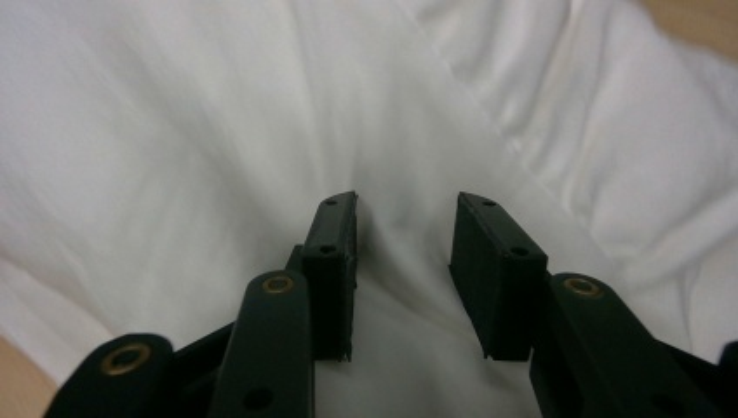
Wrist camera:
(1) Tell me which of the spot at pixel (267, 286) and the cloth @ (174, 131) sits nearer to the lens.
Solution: The spot at pixel (267, 286)
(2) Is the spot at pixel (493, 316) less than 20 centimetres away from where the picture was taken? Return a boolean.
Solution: True
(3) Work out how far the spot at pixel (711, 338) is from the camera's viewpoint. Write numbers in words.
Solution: Eleven centimetres
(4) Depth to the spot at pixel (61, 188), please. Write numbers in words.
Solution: Eleven centimetres
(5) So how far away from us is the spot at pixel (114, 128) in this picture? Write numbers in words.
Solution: Thirteen centimetres
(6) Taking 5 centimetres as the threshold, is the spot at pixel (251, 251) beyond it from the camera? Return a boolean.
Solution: True
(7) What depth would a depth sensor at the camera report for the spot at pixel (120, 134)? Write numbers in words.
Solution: Thirteen centimetres
